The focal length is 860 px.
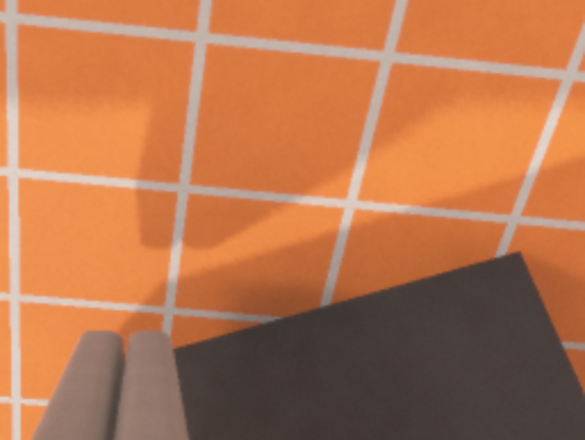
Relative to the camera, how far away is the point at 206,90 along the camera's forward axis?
3.67 inches

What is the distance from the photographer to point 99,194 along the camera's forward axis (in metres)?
0.10

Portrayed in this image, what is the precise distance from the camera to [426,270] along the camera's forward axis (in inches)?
4.42

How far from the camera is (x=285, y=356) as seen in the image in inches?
4.36
